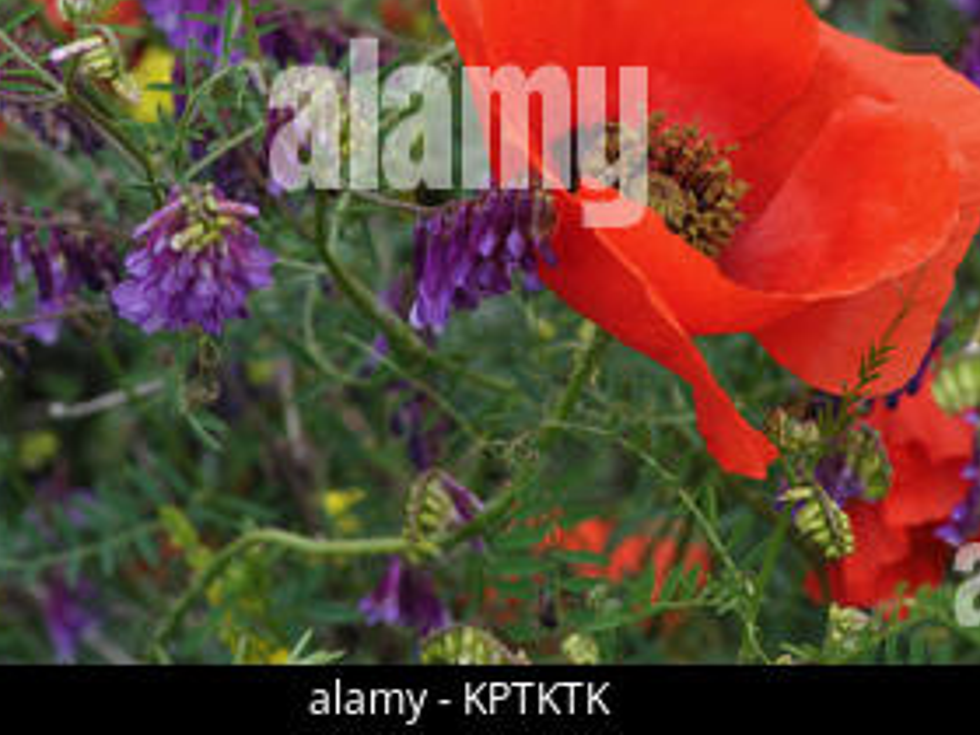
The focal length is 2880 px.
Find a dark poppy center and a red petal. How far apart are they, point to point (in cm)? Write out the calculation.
Dark poppy center: at (680, 180), depth ≈ 37.4 cm
Red petal: at (922, 288), depth ≈ 34.2 cm
Offset in the image plane ≈ 2.9 cm
Depth offset = 37.4 − 34.2 = 3.2 cm
Total distance = √(offset in the image plane² + depth offset²) = √(2.9² + 3.2²) = 4.3 cm
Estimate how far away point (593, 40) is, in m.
0.356
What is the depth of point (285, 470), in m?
0.438
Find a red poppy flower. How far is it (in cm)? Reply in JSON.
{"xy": [764, 155], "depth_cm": 37.1}
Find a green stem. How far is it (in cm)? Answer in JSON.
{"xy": [250, 544], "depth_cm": 35.4}
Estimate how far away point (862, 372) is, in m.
0.334
